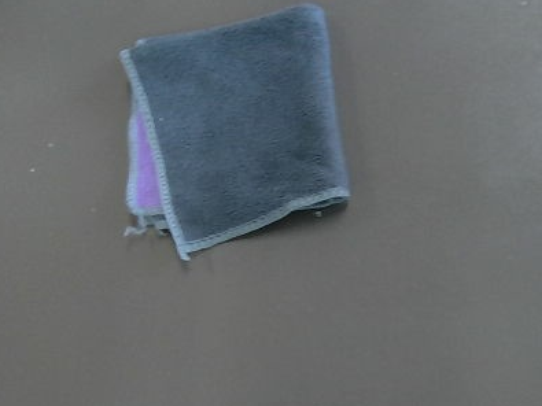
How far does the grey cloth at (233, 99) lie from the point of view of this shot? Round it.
38 cm
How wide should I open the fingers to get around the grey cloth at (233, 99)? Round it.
11 cm
